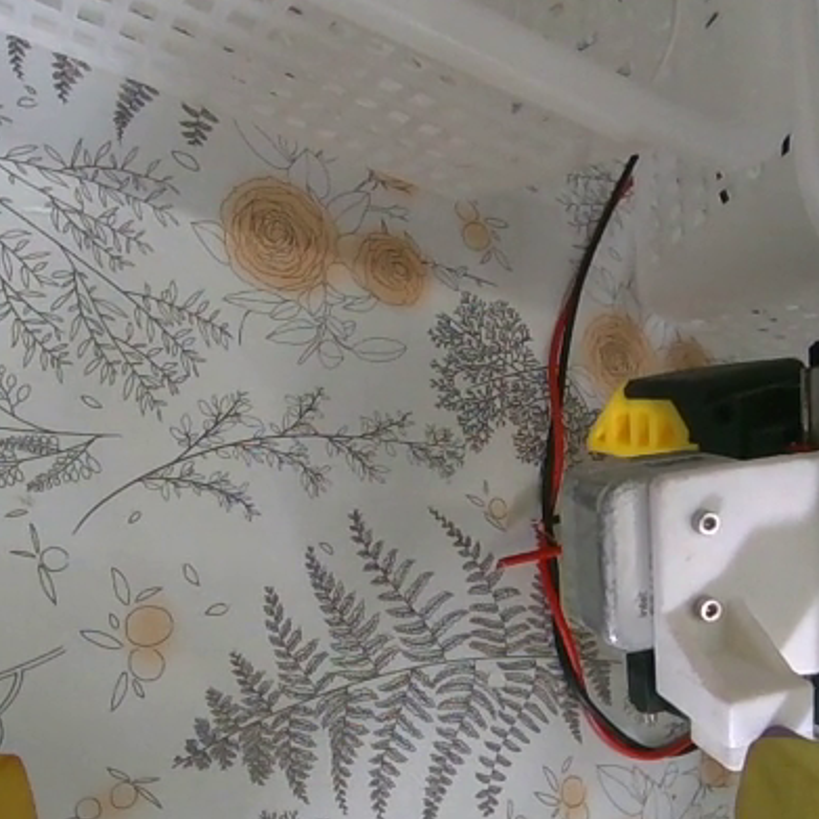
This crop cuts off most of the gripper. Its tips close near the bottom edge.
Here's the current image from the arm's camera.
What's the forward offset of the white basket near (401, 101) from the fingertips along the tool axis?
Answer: 175 millimeters along the approach axis.
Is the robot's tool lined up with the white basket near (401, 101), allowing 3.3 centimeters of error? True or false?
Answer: False.
